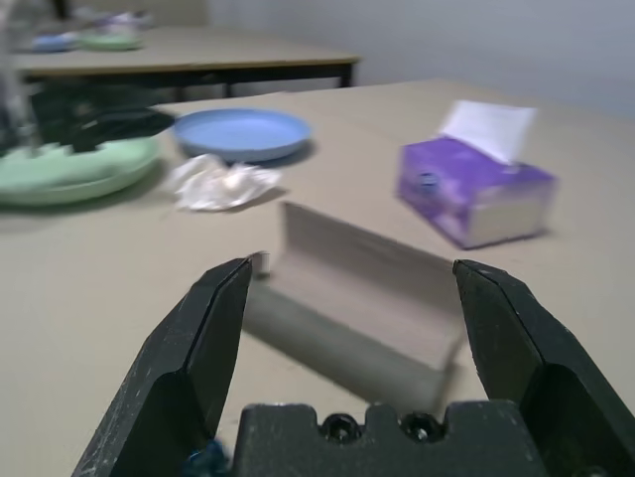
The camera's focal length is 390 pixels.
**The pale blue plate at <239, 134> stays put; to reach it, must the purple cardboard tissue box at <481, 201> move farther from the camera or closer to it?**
Farther.

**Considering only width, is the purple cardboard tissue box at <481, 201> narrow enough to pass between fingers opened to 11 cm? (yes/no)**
Yes.

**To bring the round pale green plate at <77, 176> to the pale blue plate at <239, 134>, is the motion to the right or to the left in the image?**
Right.

